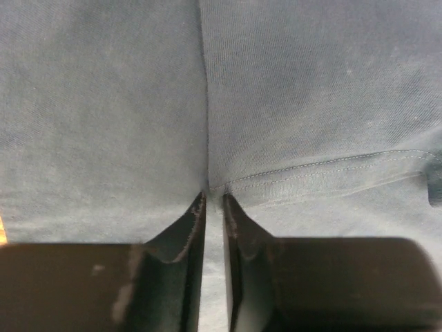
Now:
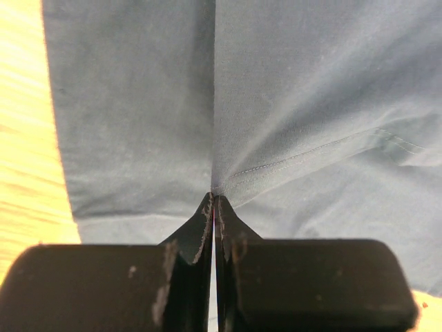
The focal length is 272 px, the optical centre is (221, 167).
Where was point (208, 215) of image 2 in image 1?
on the gripper
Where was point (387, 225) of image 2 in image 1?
hidden
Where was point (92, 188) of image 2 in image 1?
[41, 235]
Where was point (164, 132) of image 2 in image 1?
[131, 175]
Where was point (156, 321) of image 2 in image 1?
on the gripper
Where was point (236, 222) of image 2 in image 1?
on the gripper
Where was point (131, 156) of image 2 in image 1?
[90, 201]
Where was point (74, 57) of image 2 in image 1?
[4, 84]
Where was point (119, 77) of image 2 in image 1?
[69, 111]
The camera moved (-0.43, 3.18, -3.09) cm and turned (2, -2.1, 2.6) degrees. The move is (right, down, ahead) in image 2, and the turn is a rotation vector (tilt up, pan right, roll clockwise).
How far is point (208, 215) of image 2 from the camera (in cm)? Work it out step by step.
Match in image 1: it moves with the camera, so can't triangulate
Depth by eye ≈ 11.0 cm
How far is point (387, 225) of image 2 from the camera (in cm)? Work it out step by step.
Match in image 1: hidden, so can't triangulate
Depth by eye ≈ 24.6 cm
